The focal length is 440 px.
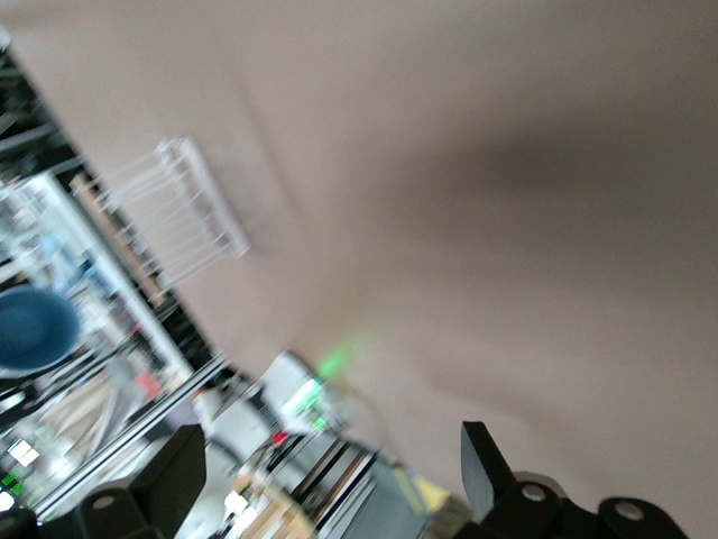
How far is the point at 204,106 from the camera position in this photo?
64.1 centimetres

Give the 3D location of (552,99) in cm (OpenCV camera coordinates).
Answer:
(13.4, -12.1, 30.4)

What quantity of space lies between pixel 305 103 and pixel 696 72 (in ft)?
1.172

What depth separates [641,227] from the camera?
1.027ft

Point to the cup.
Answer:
(34, 328)

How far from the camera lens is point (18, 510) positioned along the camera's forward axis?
0.330 feet

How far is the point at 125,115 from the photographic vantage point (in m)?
0.886

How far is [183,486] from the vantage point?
0.427 ft

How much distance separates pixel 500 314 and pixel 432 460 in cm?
49.2

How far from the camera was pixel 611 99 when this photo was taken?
279 millimetres

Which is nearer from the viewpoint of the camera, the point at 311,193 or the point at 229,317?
the point at 311,193

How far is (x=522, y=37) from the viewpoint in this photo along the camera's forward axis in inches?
11.58

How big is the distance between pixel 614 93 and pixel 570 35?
47 millimetres

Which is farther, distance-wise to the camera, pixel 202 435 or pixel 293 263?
pixel 293 263

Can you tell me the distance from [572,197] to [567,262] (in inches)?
2.51

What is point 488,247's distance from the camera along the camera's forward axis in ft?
1.392

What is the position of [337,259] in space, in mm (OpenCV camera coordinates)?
(-36, -17, 638)

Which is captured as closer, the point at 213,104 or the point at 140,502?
the point at 140,502
